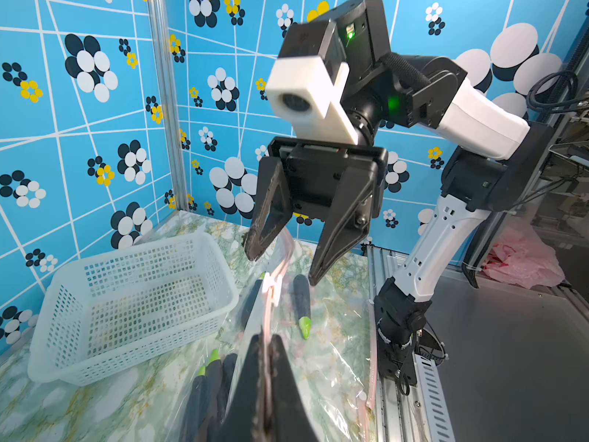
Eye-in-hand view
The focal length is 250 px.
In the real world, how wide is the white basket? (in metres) I'd estimate 0.256 meters.
